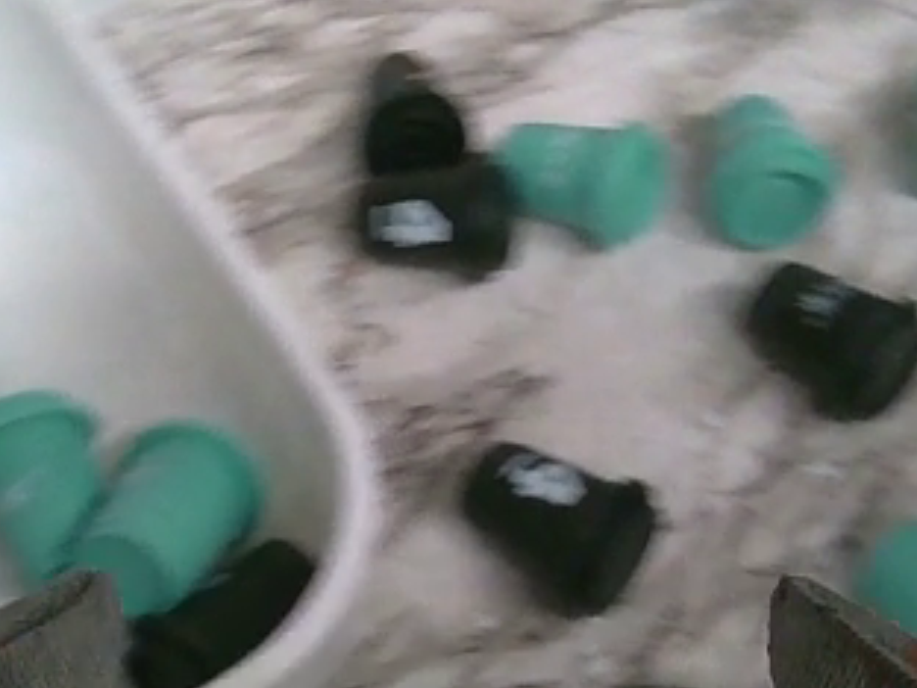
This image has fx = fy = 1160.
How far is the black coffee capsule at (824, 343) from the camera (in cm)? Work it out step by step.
Actual size ≈ 4.5 cm
Edges: (746, 316), (913, 375)
Size in pixels = √((913 - 746)² + (375 - 316)²) = 177 px
Depth = focal length × actual size / size in pixels = 1160 × 4.5 / 177 = 29.5 cm
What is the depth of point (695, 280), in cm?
33.8
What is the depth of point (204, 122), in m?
0.374
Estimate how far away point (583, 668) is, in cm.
27.3
